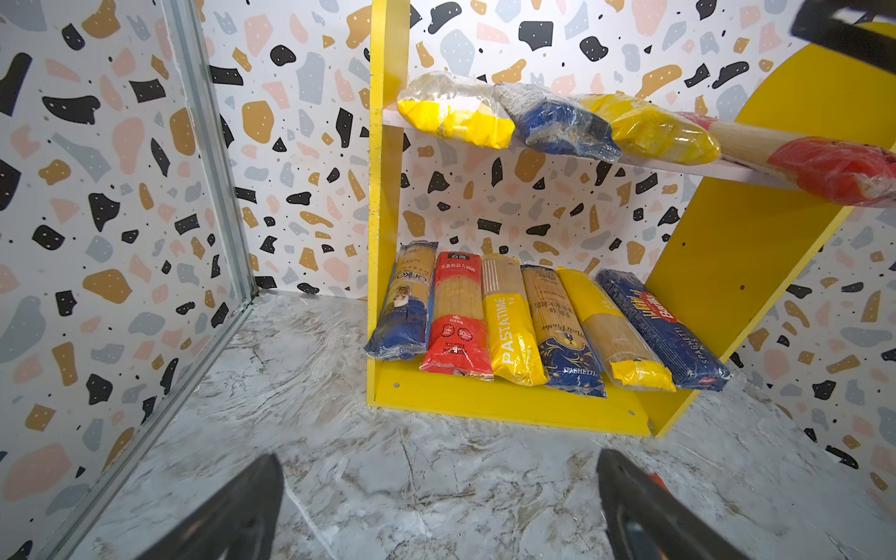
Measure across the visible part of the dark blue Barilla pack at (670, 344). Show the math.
Actual span ≈ 26.3 cm
Edge pixels: (599, 271), (714, 390)
Span in the image = sqrt((714 - 599)^2 + (390 - 271)^2) = 165 px
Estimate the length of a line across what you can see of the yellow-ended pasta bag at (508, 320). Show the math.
Actual span ≈ 6.4 cm
Edge pixels: (487, 326), (530, 316)
Span in the image = sqrt((530 - 487)^2 + (326 - 316)^2) = 44 px
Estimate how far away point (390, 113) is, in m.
0.29
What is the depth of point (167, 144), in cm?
48.5
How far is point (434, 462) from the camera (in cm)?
45.7
